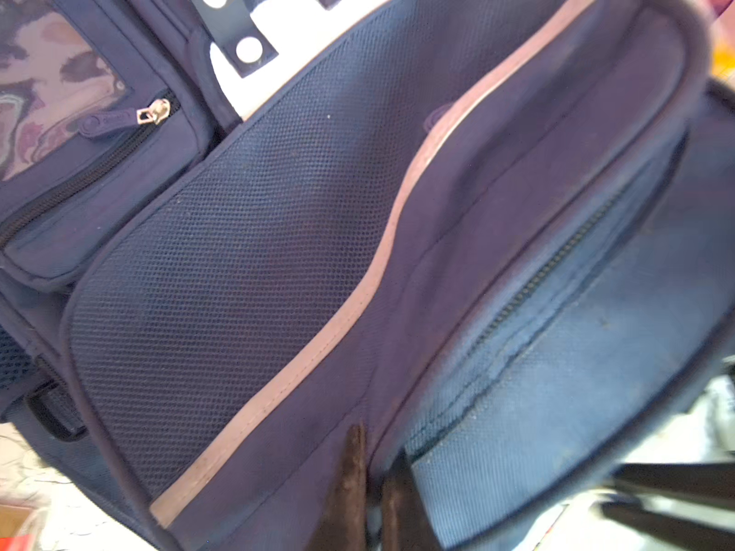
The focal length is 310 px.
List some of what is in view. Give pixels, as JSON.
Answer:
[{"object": "zip", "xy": [533, 284]}]

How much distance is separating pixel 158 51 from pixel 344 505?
0.720 ft

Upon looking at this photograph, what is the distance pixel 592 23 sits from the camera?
7.4 centimetres

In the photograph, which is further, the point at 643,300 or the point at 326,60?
the point at 326,60

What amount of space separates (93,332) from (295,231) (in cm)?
8.5

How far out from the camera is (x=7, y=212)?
15.8 centimetres

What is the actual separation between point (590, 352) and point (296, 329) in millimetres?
96

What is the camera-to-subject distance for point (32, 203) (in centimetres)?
16.0

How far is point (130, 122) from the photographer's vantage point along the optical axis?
0.542 ft

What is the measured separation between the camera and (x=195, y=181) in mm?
133

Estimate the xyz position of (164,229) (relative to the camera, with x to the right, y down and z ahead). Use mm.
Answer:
(-85, -18, 130)

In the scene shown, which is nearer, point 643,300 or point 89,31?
point 643,300

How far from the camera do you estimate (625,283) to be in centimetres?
7.1

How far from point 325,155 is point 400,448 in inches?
4.25

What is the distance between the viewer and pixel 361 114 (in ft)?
0.440

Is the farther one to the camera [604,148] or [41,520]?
[41,520]

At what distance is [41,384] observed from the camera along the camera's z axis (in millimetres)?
171

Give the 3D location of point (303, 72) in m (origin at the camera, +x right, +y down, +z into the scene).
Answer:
(-0.029, -0.085, 0.137)
